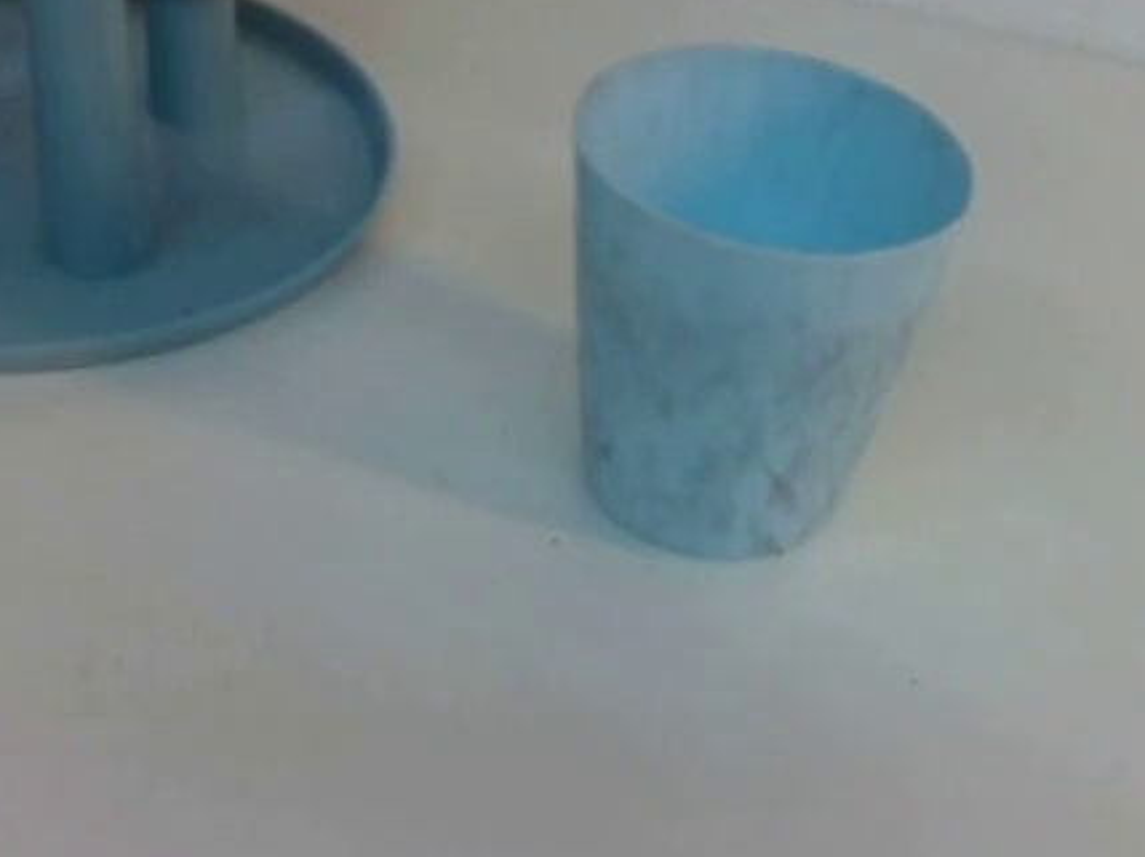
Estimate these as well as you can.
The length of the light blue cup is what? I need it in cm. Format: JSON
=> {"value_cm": 10.8}
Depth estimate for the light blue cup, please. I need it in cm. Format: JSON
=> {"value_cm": 36.4}
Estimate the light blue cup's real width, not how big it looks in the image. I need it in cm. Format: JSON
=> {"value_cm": 7.0}
